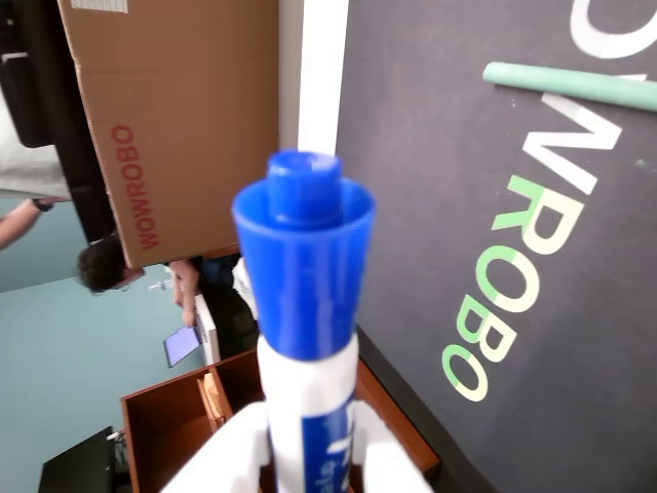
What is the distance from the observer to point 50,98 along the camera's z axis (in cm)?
40.1

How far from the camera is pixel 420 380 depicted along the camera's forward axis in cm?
29.7

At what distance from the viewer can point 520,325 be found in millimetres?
204

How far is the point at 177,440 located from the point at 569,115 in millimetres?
1794

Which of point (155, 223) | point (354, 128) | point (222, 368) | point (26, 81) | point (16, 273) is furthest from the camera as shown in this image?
point (16, 273)

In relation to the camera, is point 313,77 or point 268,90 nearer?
point 313,77

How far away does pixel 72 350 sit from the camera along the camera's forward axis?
2.065m

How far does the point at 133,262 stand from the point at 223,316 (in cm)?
159.2

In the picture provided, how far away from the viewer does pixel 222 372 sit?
157.7cm

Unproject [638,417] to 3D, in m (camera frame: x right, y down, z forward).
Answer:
(0.142, 0.076, 0.159)

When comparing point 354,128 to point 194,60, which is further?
point 194,60

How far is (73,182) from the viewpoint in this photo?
45.2 cm

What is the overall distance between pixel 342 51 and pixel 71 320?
8.609ft

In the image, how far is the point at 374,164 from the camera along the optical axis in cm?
29.0

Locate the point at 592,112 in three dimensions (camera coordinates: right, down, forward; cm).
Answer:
(11.4, -6.0, 15.2)

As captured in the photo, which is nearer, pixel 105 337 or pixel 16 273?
pixel 105 337

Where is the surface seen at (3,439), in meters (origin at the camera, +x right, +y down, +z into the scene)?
(-1.527, 0.887, 1.634)

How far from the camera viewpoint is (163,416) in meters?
1.579

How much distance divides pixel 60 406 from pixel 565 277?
2.305 m

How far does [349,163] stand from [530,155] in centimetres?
16.4

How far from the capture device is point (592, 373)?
174 mm

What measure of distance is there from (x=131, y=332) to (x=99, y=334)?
0.194 m

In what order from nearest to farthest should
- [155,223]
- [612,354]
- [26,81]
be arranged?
1. [612,354]
2. [26,81]
3. [155,223]
